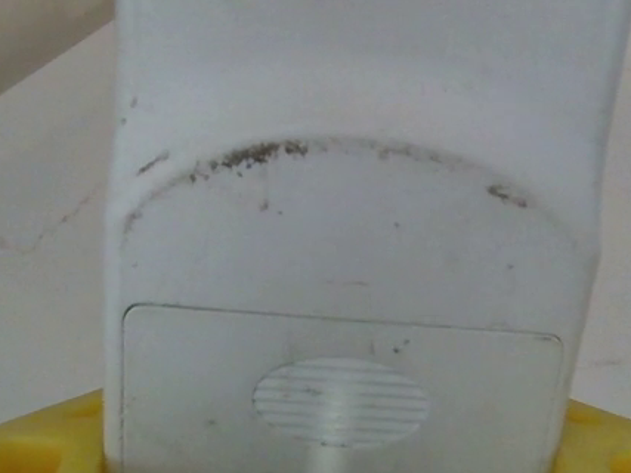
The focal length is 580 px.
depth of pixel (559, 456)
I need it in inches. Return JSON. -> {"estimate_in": 3}
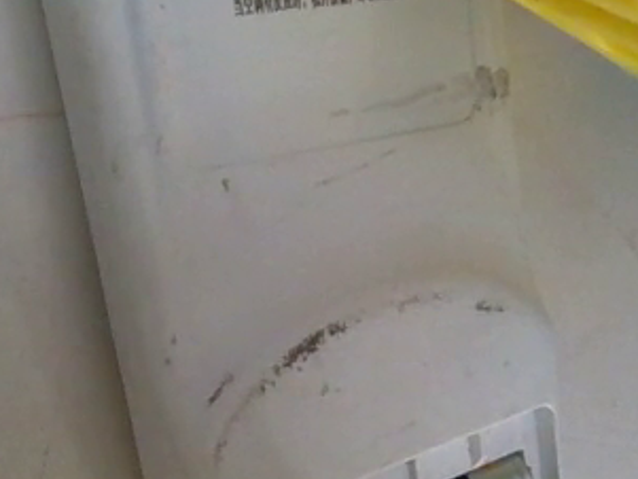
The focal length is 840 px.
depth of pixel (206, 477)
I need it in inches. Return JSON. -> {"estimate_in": 3}
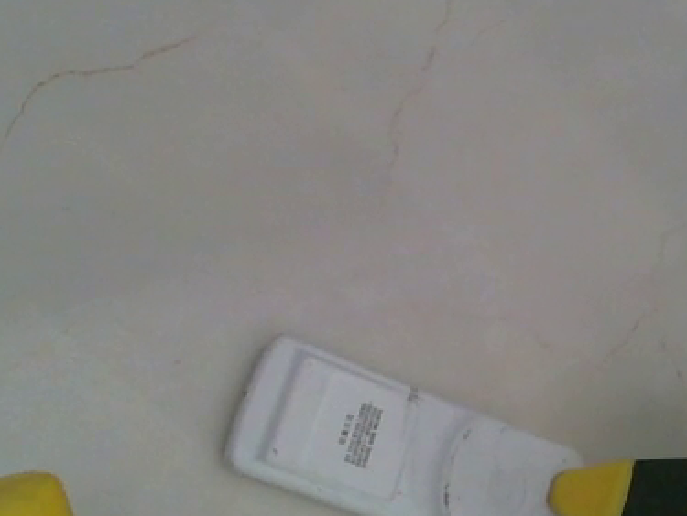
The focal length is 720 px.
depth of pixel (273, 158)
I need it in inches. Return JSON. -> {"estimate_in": 13}
